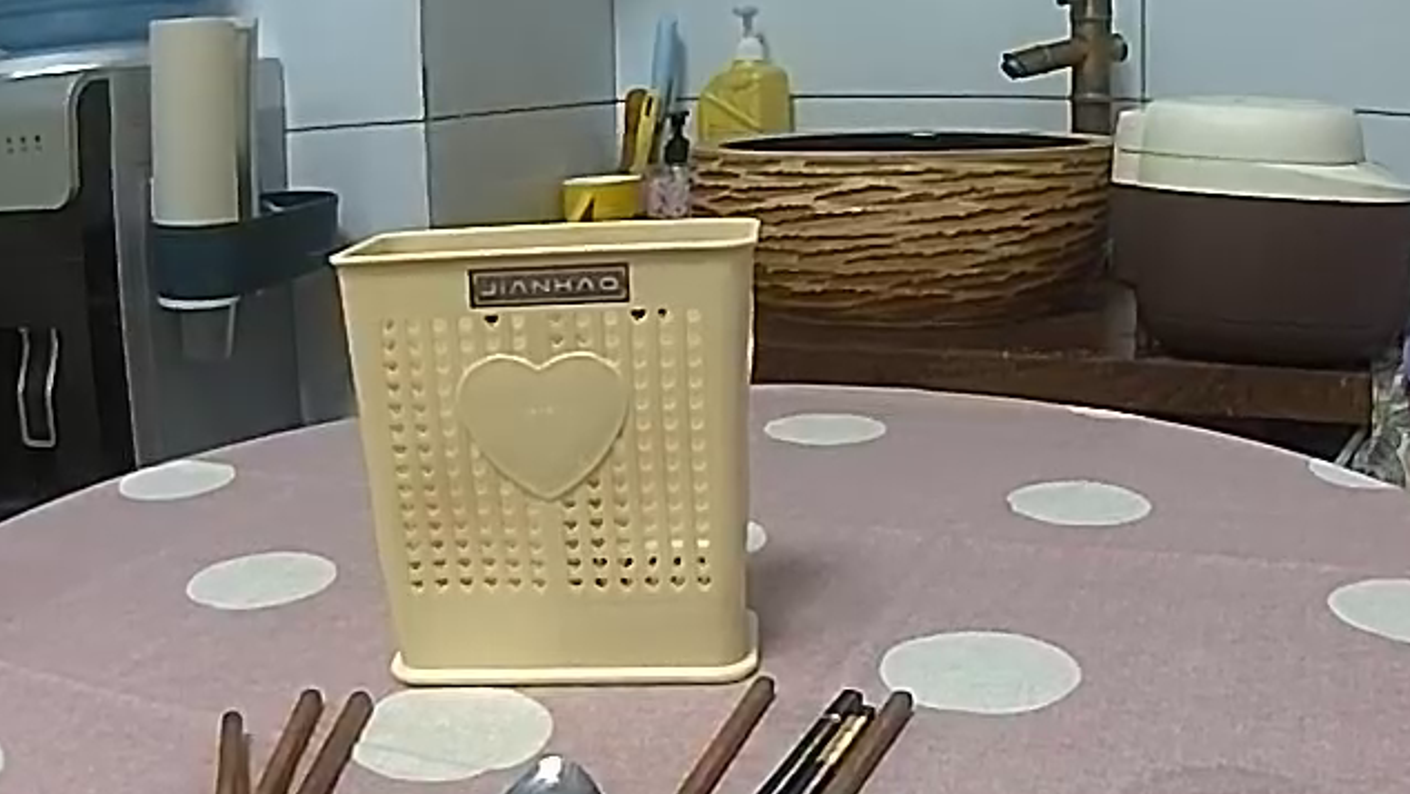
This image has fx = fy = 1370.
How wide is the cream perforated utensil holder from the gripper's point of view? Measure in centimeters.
13.1

